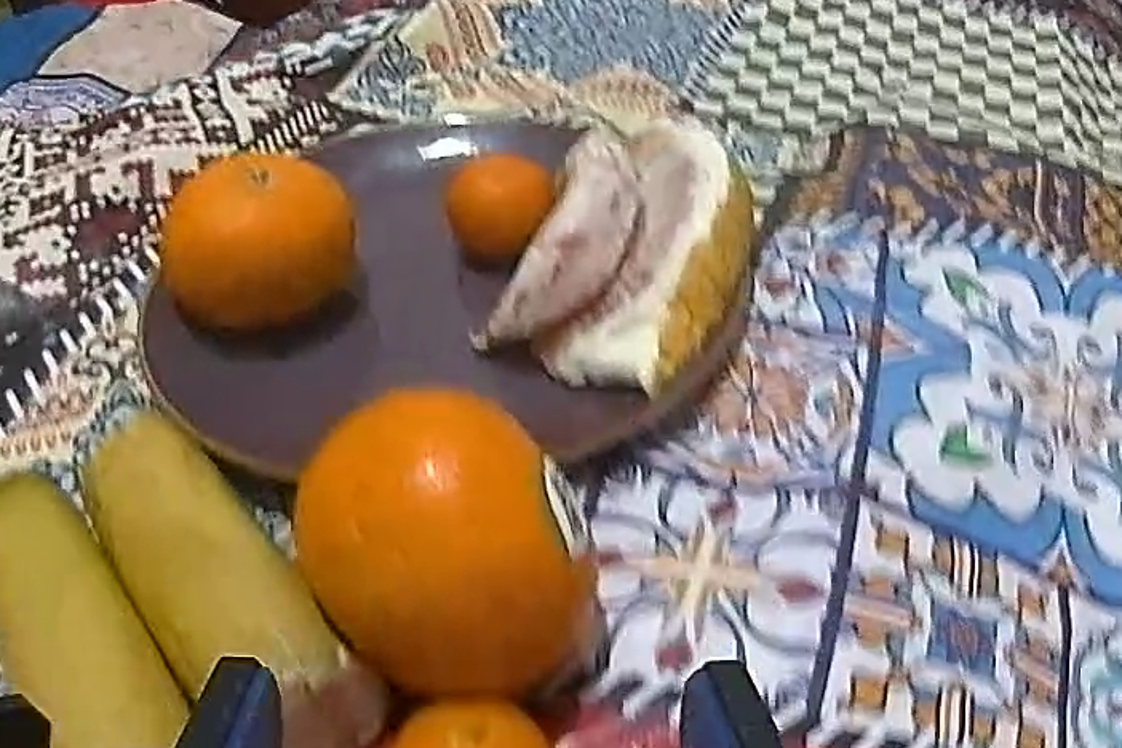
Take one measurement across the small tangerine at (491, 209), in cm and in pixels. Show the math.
Actual size ≈ 4.0 cm
Edges: (467, 259), (519, 155)
Size in pixels = √((519 − 467)² + (259 − 155)²) = 116 px
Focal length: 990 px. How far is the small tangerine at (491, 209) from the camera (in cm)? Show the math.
Depth = focal length × actual size / size in pixels = 990 × 4.0 / 116 = 34.1 cm
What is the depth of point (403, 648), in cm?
19.0
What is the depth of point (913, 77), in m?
0.477
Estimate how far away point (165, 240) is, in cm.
30.4
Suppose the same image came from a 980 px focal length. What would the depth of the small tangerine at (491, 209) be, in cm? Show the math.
Depth = focal length × actual size / size in pixels = 980 × 4.0 / 116 = 33.8 cm
